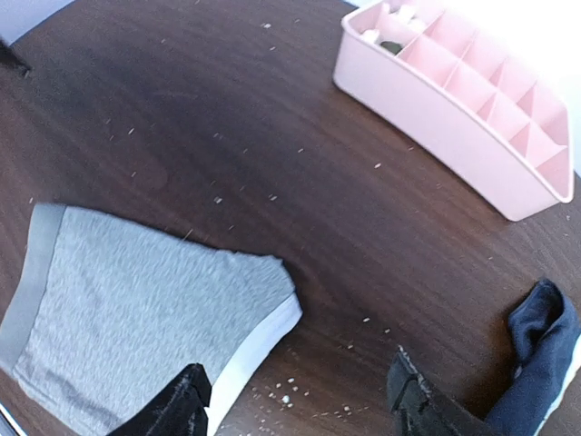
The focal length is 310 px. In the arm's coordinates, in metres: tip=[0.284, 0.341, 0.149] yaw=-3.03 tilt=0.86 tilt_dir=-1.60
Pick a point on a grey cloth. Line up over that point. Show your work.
Grey cloth: pixel (120, 303)
Going straight down, the gripper lands at: (272, 364)
Offset right in the image ≈ -0.120 m
Offset up in the image ≈ 0.039 m
Image right, in the arm's axes = (cos(yaw), sin(yaw)) = (cos(-3.03), sin(-3.03)) = (-0.994, -0.111)
Image up, in the arm's axes = (-sin(yaw), cos(yaw)) = (0.111, -0.994)
Move = offset right × image right + offset up × image up = -0.120 × (-0.994, -0.111) + 0.039 × (0.111, -0.994) = (0.124, -0.025) m
Goal = tip + move = (0.284, 0.341) + (0.124, -0.025) = (0.408, 0.316) m
Distance to move = √(0.124² + (-0.025)²) = 0.126 m
Lined up before the move (within 0.02 m)? 0.126 ≥ 0.02, so no
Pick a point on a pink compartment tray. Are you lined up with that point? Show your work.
Pink compartment tray: pixel (507, 117)
Going straight down, the gripper lands at: (272, 364)
Offset right in the image ≈ 0.282 m
Offset up in the image ≈ 0.250 m
Image right, in the arm's axes = (cos(yaw), sin(yaw)) = (cos(-3.03), sin(-3.03)) = (-0.994, -0.111)
Image up, in the arm's axes = (-sin(yaw), cos(yaw)) = (0.111, -0.994)
Move = offset right × image right + offset up × image up = 0.282 × (-0.994, -0.111) + 0.250 × (0.111, -0.994) = (-0.253, -0.280) m
Goal = tip + move = (0.284, 0.341) + (-0.253, -0.280) = (0.031, 0.061) m
Distance to move = √((-0.253)² + (-0.280)²) = 0.377 m
Lined up (within 0.02 m)? 0.377 ≥ 0.02, so no
